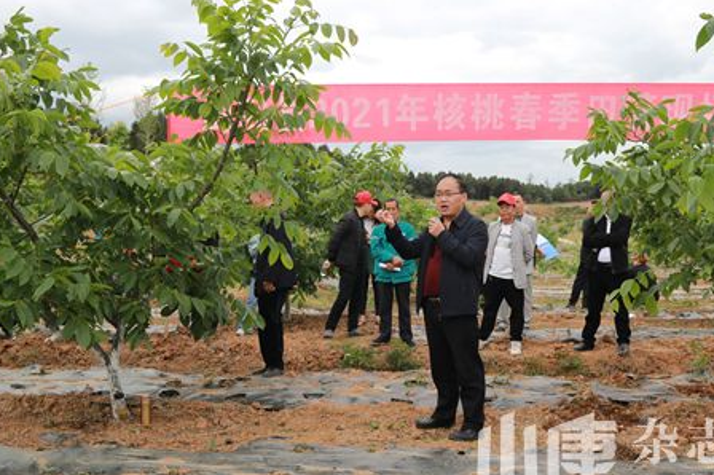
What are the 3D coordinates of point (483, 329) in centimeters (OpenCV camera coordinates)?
(135, 97, 880)

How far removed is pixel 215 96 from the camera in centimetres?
527

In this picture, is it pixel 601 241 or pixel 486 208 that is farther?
pixel 486 208

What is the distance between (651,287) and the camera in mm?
5392

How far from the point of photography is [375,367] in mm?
8225

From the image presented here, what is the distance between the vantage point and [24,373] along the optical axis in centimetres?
819

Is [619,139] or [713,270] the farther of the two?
[713,270]

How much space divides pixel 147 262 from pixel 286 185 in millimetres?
1095

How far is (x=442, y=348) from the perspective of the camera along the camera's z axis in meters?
5.72

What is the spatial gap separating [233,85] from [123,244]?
126cm

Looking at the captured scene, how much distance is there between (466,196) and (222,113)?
5.64 ft

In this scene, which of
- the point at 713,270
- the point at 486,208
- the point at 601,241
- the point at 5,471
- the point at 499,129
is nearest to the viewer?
the point at 5,471

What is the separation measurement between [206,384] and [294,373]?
0.85 meters

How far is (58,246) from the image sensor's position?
5.33m

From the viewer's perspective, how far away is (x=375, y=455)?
502cm

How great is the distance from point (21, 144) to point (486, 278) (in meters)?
5.35

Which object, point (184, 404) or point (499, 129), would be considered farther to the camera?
point (499, 129)

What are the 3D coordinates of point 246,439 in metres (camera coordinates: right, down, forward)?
(-0.72, 1.31, 5.46)

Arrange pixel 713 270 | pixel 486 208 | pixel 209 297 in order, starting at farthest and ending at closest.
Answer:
pixel 486 208, pixel 713 270, pixel 209 297

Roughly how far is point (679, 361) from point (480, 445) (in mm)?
4086

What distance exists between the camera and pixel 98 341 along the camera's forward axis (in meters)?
5.33

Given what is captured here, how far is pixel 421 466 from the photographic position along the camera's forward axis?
4.76 meters

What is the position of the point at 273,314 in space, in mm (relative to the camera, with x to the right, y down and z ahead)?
(-769, 711, 7703)
